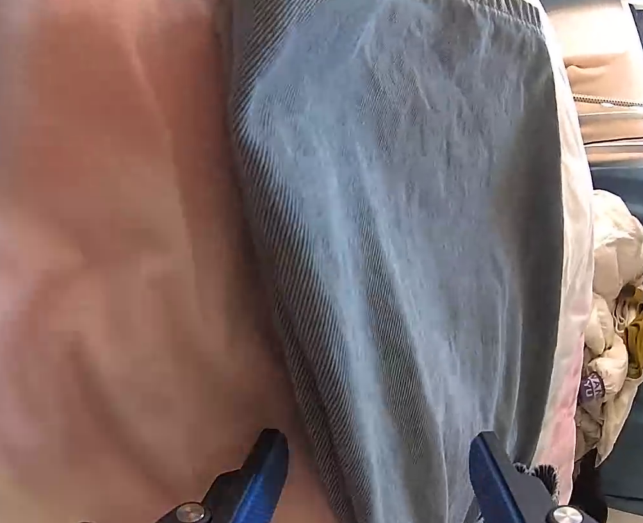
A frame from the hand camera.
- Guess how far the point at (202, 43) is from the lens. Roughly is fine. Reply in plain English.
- From where the picture was taken, the point at (202, 43) is about 9 cm away.
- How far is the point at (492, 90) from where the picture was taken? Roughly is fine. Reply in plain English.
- The distance from the camera to the point at (492, 90) is 18 cm.
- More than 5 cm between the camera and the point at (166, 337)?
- Yes.
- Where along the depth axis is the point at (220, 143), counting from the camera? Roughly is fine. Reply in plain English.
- The z-distance from the camera to the point at (220, 143) is 10 cm.
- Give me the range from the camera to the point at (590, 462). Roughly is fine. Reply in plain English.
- From the look of it, the point at (590, 462) is 138 cm from the camera.
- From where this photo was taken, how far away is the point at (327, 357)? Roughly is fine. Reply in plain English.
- In camera coordinates, the point at (327, 357) has a depth of 10 cm.
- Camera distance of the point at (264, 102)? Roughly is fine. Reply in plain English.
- Seen from the camera, the point at (264, 102) lies at a depth of 10 cm.
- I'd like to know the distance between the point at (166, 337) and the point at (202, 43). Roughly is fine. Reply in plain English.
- Measured in 3D, the distance from the point at (166, 337) to the point at (202, 43) is 8 cm.
